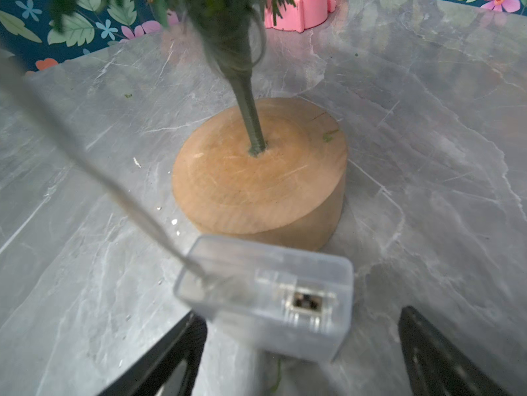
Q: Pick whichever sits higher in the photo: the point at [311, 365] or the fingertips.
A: The fingertips.
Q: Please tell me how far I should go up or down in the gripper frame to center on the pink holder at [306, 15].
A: Up: 16.7 cm.
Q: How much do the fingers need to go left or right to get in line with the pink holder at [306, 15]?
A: Right: 1.3 cm.
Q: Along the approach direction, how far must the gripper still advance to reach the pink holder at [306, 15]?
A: 37.8 cm.
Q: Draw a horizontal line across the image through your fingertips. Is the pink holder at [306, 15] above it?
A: Yes.
